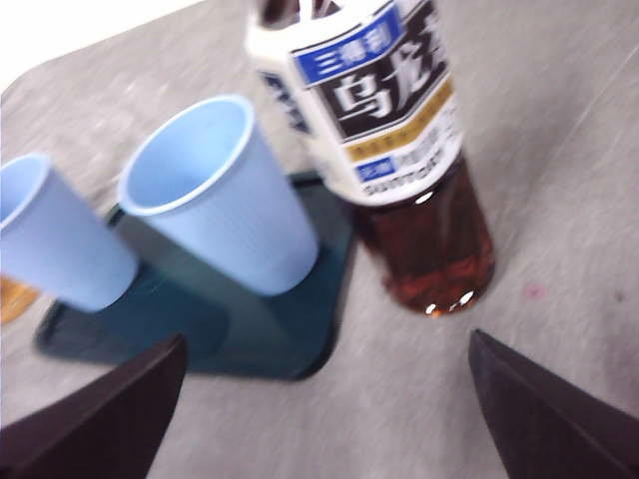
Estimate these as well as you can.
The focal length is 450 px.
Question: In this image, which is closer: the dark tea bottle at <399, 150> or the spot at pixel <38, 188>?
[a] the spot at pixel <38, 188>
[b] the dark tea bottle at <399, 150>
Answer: b

